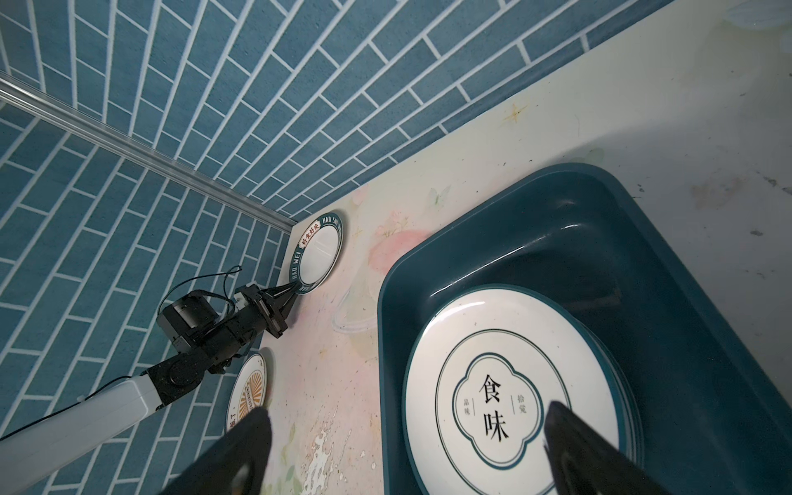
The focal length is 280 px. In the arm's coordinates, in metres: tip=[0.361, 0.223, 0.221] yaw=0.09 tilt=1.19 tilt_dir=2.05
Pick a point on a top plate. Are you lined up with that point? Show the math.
Top plate: pixel (501, 356)
Where the gripper would land if lowered vertically: (575, 433)
Offset right in the image ~ -0.028 m
Offset up in the image ~ 0.054 m
Image right, in the arm's axes = (cos(yaw), sin(yaw)) = (cos(0.09), sin(0.09)) = (0.996, 0.090)
Image up, in the arm's axes = (-sin(yaw), cos(yaw)) = (-0.090, 0.996)
Move = offset right * image right + offset up * image up = -0.028 * (0.996, 0.090) + 0.054 * (-0.090, 0.996) = (-0.033, 0.051) m
Target = tip + move = (0.361, 0.223) + (-0.033, 0.051) = (0.328, 0.274) m
Length of the move = sqrt((-0.033)**2 + 0.051**2) = 0.061 m
Lined up (within 0.02 m)? 0.061 >= 0.02, so no
